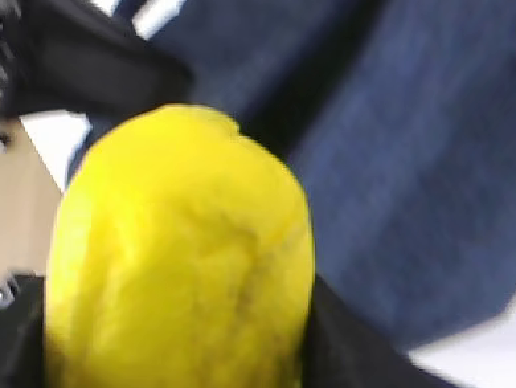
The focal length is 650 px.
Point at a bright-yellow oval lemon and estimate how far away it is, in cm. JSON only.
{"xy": [176, 306], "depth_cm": 9.9}
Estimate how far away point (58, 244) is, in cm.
10.2
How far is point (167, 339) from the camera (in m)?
0.100
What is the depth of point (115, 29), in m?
0.254
